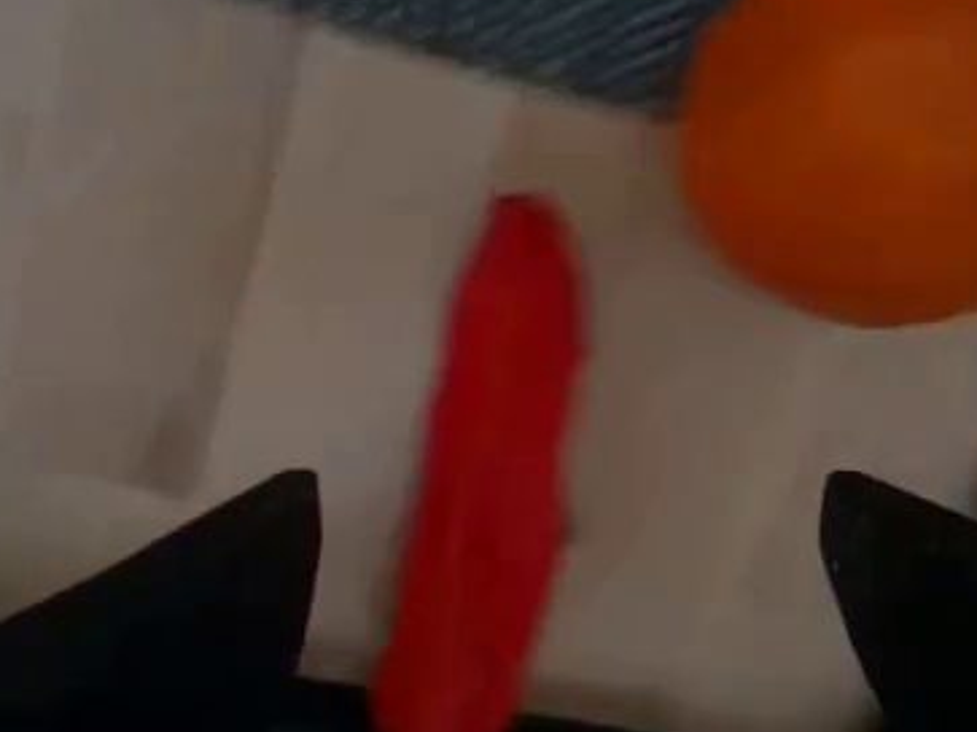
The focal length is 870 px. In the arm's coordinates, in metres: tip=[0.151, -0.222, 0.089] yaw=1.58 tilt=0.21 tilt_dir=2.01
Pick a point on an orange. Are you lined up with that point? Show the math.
Orange: pixel (886, 135)
Going straight down, the gripper lands at: (483, 363)
Offset right in the picture ≈ 0.058 m
Offset up in the picture ≈ 0.045 m
Picture right, in the arm's axes = (cos(yaw), sin(yaw)) = (cos(1.58), sin(1.58)) = (-0.009, 1.000)
Picture up, in the arm's axes = (-sin(yaw), cos(yaw)) = (-1.000, -0.009)
Move = offset right × picture right + offset up × picture up = 0.058 × (-0.009, 1.000) + 0.045 × (-1.000, -0.009) = (-0.046, 0.058) m
New position = tip + move = (0.151, -0.222) + (-0.046, 0.058) = (0.105, -0.164) m
Distance to move = √((-0.046)² + 0.058²) = 0.074 m
Lined up (within 0.02 m)? 0.074 ≥ 0.02, so no
